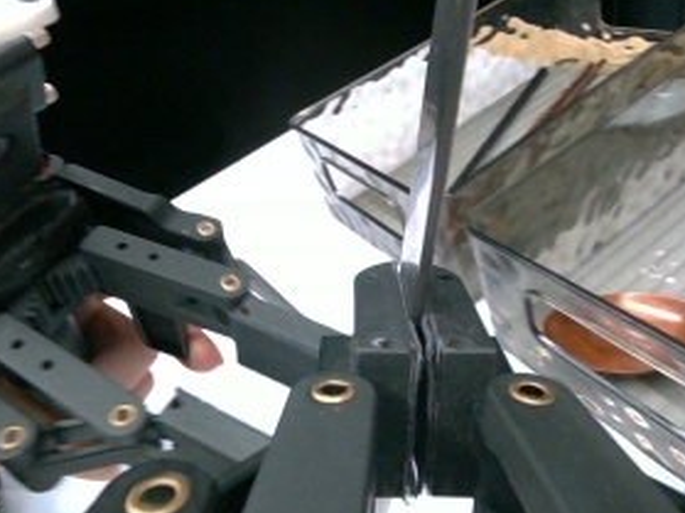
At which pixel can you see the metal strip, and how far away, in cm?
(430, 155), 8.0 cm

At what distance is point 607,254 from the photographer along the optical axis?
11.13 inches

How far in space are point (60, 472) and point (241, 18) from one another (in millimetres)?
799

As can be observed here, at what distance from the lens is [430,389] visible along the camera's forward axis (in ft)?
0.254

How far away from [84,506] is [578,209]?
29.3 cm

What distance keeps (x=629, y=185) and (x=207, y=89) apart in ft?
2.197

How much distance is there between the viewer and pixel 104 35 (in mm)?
692

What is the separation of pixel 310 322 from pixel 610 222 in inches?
8.23

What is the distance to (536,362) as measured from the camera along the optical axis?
235 mm

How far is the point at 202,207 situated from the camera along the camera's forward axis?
47.1 cm

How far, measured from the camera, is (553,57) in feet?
1.491

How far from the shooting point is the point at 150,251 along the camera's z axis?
0.156 meters

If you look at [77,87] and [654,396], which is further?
[77,87]

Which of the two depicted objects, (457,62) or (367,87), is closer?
(457,62)

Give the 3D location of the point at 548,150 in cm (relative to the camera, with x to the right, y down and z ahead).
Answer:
(10.2, -5.2, 26.3)

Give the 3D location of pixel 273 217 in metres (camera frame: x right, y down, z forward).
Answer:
(-0.054, -0.031, 0.422)

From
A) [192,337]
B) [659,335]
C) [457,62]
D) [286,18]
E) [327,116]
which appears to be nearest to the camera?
[457,62]

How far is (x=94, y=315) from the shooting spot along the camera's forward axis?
0.193m
